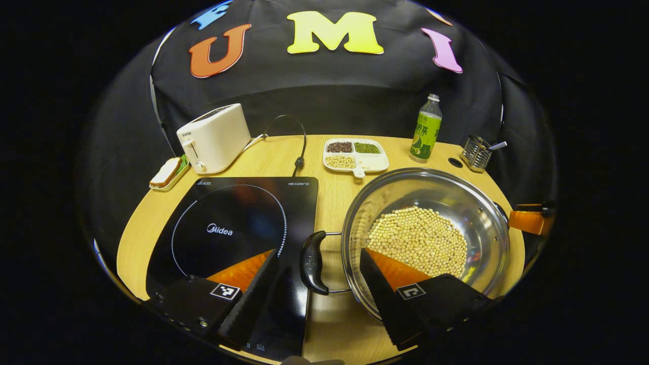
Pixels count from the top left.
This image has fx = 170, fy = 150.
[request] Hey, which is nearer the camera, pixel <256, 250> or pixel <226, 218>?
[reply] Pixel <256, 250>.
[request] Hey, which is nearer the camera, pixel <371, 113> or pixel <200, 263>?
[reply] Pixel <200, 263>.
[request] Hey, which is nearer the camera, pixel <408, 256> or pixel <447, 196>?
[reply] Pixel <408, 256>.
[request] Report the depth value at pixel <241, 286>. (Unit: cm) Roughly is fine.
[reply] ~8 cm.
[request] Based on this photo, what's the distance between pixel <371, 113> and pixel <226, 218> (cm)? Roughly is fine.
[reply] ~57 cm.
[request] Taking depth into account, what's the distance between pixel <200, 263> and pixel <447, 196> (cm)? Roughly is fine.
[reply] ~39 cm.
